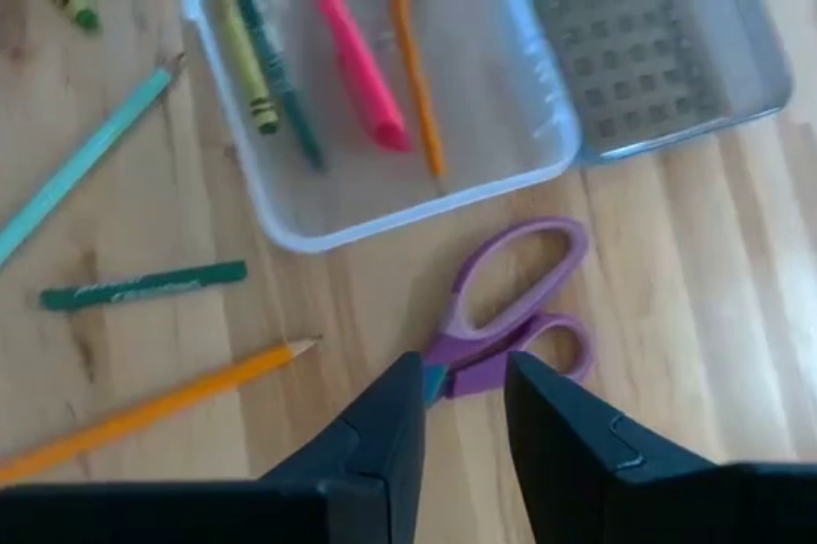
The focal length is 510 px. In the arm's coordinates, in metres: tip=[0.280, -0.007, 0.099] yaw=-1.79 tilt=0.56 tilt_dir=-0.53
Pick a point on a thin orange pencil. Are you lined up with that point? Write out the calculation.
Thin orange pencil: pixel (430, 148)
Where the gripper would land: (392, 370)
Error right in the image ≈ 0.014 m
Error up in the image ≈ 0.099 m
Image right, in the arm's axes = (cos(yaw), sin(yaw)) = (cos(-1.79), sin(-1.79)) = (-0.217, -0.976)
Image up, in the arm's axes = (-sin(yaw), cos(yaw)) = (0.976, -0.217)
Move = error right × image right + error up × image up = 0.014 × (-0.217, -0.976) + 0.099 × (0.976, -0.217) = (0.094, -0.035) m
Goal = tip + move = (0.280, -0.007) + (0.094, -0.035) = (0.374, -0.042) m
Distance to move = √(0.094² + (-0.035)²) = 0.100 m
Lined up (within 0.02 m)? 0.100 ≥ 0.02, so no
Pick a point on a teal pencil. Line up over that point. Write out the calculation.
Teal pencil: pixel (267, 49)
Where the gripper would land: (392, 370)
Error right in the image ≈ -0.059 m
Error up in the image ≈ 0.134 m
Image right, in the arm's axes = (cos(yaw), sin(yaw)) = (cos(-1.79), sin(-1.79)) = (-0.217, -0.976)
Image up, in the arm's axes = (-sin(yaw), cos(yaw)) = (0.976, -0.217)
Move = error right × image right + error up × image up = -0.059 × (-0.217, -0.976) + 0.134 × (0.976, -0.217) = (0.144, 0.029) m
Goal = tip + move = (0.280, -0.007) + (0.144, 0.029) = (0.424, 0.022) m
Distance to move = √(0.144² + 0.029²) = 0.147 m
Lined up already (within 0.02 m)? 0.147 ≥ 0.02, so no
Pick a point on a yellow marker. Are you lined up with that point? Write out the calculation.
Yellow marker: pixel (253, 79)
Where the gripper would land: (392, 370)
Error right in the image ≈ -0.064 m
Error up in the image ≈ 0.122 m
Image right, in the arm's axes = (cos(yaw), sin(yaw)) = (cos(-1.79), sin(-1.79)) = (-0.217, -0.976)
Image up, in the arm's axes = (-sin(yaw), cos(yaw)) = (0.976, -0.217)
Move = error right × image right + error up × image up = -0.064 × (-0.217, -0.976) + 0.122 × (0.976, -0.217) = (0.133, 0.036) m
Goal = tip + move = (0.280, -0.007) + (0.133, 0.036) = (0.413, 0.029) m
Distance to move = √(0.133² + 0.036²) = 0.138 m
Lined up (within 0.02 m)? 0.138 ≥ 0.02, so no
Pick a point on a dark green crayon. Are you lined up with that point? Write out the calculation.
Dark green crayon: pixel (159, 284)
Where the gripper would land: (392, 370)
Error right in the image ≈ -0.094 m
Error up in the image ≈ 0.032 m
Image right, in the arm's axes = (cos(yaw), sin(yaw)) = (cos(-1.79), sin(-1.79)) = (-0.217, -0.976)
Image up, in the arm's axes = (-sin(yaw), cos(yaw)) = (0.976, -0.217)
Move = error right × image right + error up × image up = -0.094 × (-0.217, -0.976) + 0.032 × (0.976, -0.217) = (0.052, 0.085) m
Goal = tip + move = (0.280, -0.007) + (0.052, 0.085) = (0.332, 0.078) m
Distance to move = √(0.052² + 0.085²) = 0.100 m
Lined up (within 0.02 m)? 0.100 ≥ 0.02, so no
